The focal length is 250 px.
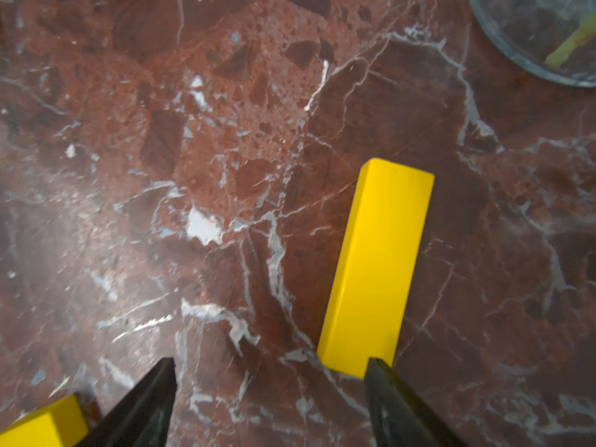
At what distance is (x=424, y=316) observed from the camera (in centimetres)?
13.4

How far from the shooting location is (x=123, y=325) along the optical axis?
11.7 cm

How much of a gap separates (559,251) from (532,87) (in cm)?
8.0

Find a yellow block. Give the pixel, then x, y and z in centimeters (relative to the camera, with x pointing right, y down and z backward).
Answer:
(376, 266), at (3.4, 1.8, -11.7)

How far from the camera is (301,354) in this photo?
0.413 feet

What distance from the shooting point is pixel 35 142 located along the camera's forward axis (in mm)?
116

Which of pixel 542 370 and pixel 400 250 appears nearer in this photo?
pixel 400 250

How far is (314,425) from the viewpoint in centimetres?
12.5

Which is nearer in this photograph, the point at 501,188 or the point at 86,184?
the point at 86,184

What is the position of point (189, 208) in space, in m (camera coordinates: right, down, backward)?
(-0.056, -0.007, -0.123)

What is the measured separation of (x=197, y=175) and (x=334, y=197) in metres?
0.07

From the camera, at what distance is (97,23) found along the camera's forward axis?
122mm

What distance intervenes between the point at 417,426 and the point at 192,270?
0.10 metres

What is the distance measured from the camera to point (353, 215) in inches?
4.81

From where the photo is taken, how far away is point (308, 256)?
12.8 centimetres

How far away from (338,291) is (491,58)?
13.9 cm

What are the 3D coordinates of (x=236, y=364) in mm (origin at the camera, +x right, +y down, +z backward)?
(-31, 65, -122)

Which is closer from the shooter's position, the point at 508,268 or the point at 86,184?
the point at 86,184
